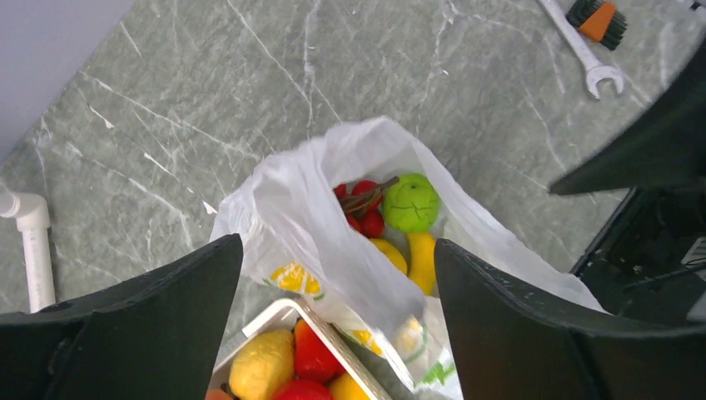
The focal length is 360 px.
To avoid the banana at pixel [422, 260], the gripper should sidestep left.
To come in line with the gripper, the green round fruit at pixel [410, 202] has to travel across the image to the left.
